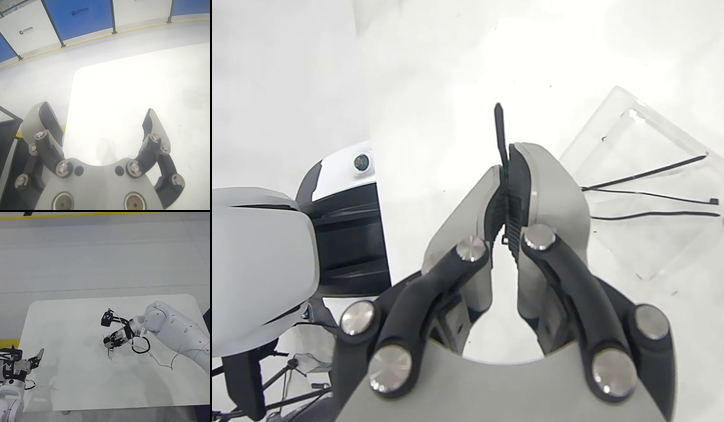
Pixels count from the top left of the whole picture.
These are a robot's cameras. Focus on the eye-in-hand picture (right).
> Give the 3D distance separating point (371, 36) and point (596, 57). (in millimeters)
~273 millimeters
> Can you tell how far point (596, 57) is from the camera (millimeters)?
~191 millimeters
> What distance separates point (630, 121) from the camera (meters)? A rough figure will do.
~0.18 meters
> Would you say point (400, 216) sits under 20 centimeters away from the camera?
Nope
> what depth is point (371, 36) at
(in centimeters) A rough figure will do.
~34 centimeters
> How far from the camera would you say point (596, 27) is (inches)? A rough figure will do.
~7 inches
